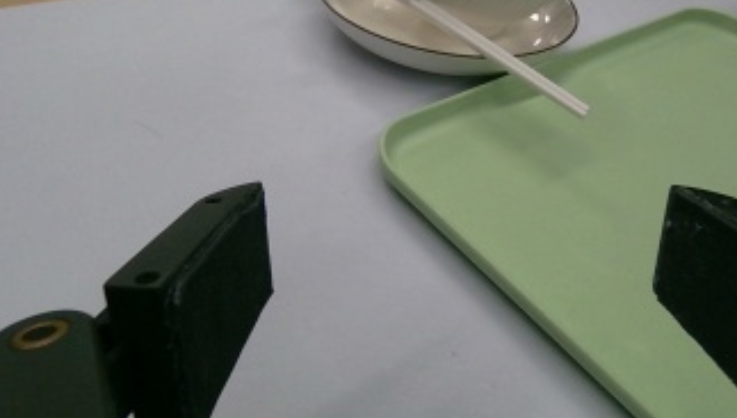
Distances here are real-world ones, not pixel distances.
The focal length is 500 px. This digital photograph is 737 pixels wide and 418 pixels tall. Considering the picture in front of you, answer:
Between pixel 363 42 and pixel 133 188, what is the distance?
0.152m

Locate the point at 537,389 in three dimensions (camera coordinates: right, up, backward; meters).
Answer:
(0.061, -0.066, -0.175)

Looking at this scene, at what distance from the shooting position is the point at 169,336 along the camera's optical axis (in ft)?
0.227

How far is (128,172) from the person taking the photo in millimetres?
244

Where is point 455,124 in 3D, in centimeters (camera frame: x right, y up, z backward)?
(4.9, 4.8, -27.7)

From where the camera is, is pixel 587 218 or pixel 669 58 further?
pixel 669 58

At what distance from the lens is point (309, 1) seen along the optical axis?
0.379 meters

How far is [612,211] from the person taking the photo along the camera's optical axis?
23.7cm

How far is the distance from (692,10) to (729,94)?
121 mm

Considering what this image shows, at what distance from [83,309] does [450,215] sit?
15.1 centimetres

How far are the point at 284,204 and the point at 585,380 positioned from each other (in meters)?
0.147

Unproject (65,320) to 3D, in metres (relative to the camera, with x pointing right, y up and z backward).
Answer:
(-0.041, -0.015, -0.071)

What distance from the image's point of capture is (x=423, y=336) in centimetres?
18.9

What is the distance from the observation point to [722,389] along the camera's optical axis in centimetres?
17.3

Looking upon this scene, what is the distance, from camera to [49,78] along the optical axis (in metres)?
0.293

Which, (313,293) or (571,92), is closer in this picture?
(313,293)

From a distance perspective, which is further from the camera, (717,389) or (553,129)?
(553,129)

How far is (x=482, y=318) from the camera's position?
19.5 centimetres

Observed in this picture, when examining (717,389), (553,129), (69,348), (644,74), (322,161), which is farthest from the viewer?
(644,74)

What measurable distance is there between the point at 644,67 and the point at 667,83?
2.2 cm

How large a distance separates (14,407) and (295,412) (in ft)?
0.398

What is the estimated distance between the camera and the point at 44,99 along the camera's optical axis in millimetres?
280

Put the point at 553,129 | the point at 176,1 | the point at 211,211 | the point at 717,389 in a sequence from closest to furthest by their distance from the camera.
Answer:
the point at 211,211 → the point at 717,389 → the point at 553,129 → the point at 176,1
